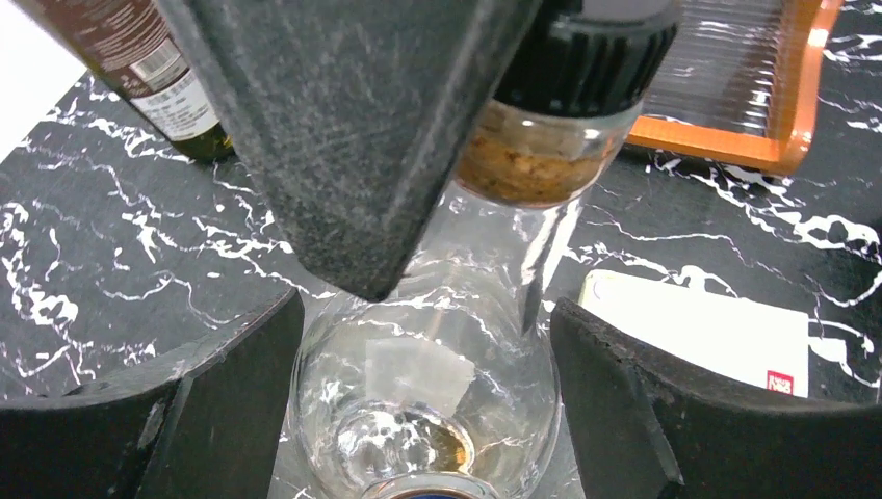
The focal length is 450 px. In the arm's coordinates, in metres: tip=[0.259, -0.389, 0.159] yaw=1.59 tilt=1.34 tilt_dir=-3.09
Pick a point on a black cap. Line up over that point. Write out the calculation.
Black cap: at (614, 57)
Spot straight below the gripper: (462, 385)
Error right in the picture ≈ 0.039 m
Error up in the picture ≈ -0.006 m (as if seen from straight overhead; perspective puts the point's pixel above the landing spot)
Picture right, in the arm's axes = (cos(yaw), sin(yaw)) = (cos(1.59), sin(1.59)) = (-0.019, 1.000)
Picture up, in the arm's axes = (-sin(yaw), cos(yaw)) = (-1.000, -0.019)
Move = error right × picture right + error up × picture up = 0.039 × (-0.019, 1.000) + (-0.006) × (-1.000, -0.019) = (0.005, 0.039) m
Goal = tip + move = (0.259, -0.389) + (0.005, 0.039) = (0.264, -0.350) m
Length of the move = √(0.005² + 0.039²) = 0.039 m
Lined up before moving (within 0.02 m)? 0.039 ≥ 0.02, so no
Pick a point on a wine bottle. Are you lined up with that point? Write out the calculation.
Wine bottle: at (111, 31)
Spot straight below the gripper: (462, 385)
Error right in the picture ≈ -0.194 m
Error up in the picture ≈ 0.187 m
Picture right, in the arm's axes = (cos(yaw), sin(yaw)) = (cos(1.59), sin(1.59)) = (-0.019, 1.000)
Picture up, in the arm's axes = (-sin(yaw), cos(yaw)) = (-1.000, -0.019)
Move = error right × picture right + error up × picture up = -0.194 × (-0.019, 1.000) + 0.187 × (-1.000, -0.019) = (-0.183, -0.198) m
Goal = tip + move = (0.259, -0.389) + (-0.183, -0.198) = (0.076, -0.587) m
Length of the move = √((-0.183)² + (-0.198)²) = 0.270 m
Lined up (within 0.02 m)? 0.270 ≥ 0.02, so no
